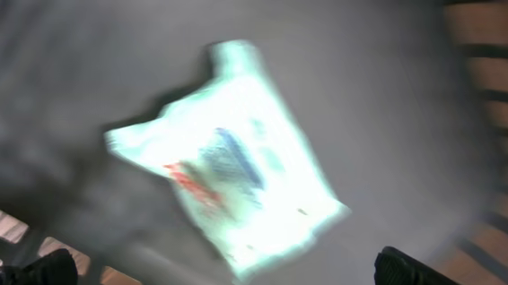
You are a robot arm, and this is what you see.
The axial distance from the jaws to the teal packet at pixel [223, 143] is 0.09 meters.
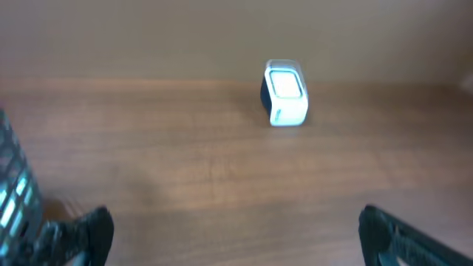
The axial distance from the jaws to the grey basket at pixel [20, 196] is 0.13 meters.
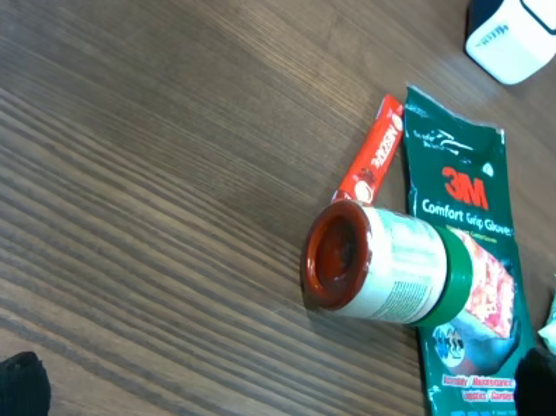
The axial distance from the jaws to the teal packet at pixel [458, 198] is 0.27 meters.
